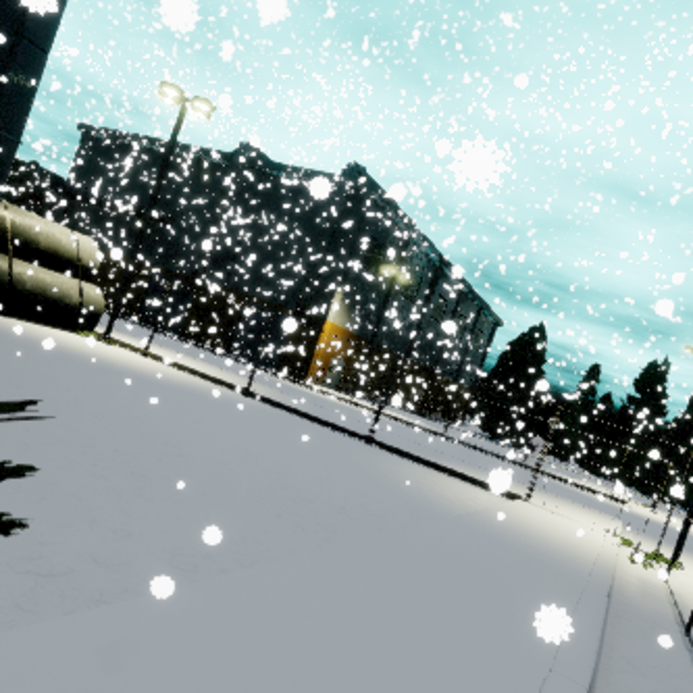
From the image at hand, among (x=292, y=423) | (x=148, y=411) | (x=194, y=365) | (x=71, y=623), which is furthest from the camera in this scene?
(x=194, y=365)

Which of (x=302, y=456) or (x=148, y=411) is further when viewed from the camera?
(x=302, y=456)

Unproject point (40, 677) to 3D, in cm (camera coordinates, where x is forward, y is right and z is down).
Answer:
(317, -150, 163)

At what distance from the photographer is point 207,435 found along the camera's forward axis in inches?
500

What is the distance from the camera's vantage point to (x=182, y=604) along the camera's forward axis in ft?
14.8

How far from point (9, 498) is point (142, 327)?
1944 inches

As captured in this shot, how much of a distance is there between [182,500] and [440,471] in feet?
44.7

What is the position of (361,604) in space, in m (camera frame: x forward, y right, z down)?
(5.77, 0.12, 2.29)

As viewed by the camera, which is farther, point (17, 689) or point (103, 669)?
point (103, 669)

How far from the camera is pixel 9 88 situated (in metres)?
17.8

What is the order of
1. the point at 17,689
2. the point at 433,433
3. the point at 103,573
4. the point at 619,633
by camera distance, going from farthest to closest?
the point at 433,433
the point at 619,633
the point at 103,573
the point at 17,689

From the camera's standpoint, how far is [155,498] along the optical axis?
7.39 meters

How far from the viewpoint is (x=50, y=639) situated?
3522 millimetres

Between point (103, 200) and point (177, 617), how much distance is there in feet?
199

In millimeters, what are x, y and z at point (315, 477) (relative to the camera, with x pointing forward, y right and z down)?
(12206, -596, 2467)

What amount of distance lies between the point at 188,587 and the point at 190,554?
46.6 inches

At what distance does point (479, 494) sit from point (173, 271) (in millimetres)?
44033

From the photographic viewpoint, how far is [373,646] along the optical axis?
16.2ft

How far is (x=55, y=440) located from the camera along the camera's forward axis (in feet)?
27.7

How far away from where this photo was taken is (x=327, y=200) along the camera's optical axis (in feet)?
171

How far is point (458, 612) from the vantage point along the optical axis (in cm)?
652

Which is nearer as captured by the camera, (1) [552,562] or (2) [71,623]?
(2) [71,623]

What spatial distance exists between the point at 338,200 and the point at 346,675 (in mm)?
46984
